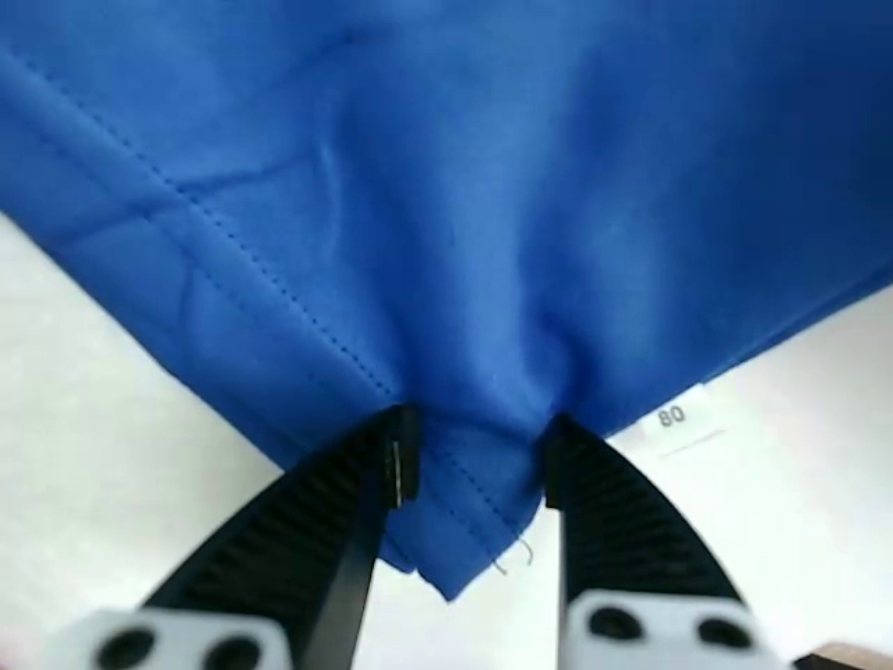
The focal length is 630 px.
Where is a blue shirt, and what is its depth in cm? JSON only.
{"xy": [461, 208], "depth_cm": 11.0}
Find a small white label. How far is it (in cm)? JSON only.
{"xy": [676, 416], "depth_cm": 12.7}
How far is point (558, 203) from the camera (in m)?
0.11
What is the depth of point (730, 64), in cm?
10.1
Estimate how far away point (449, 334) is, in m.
0.12
